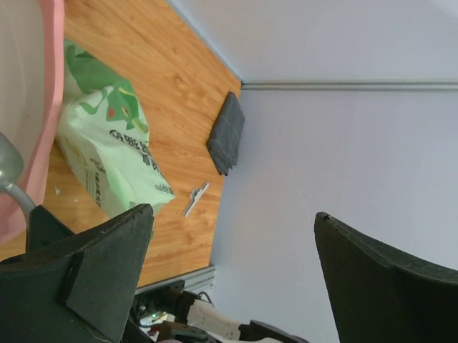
Which way, right or left, should the robot turn its wrist to bring the scoop at 11,163 to the middle of the picture?
A) left B) right
Answer: A)
If something struck the scoop at 11,163 on its right as seen in the photo, would the scoop at 11,163 move toward the middle or the edge of the frame?
A) the edge B) the middle
Answer: A)
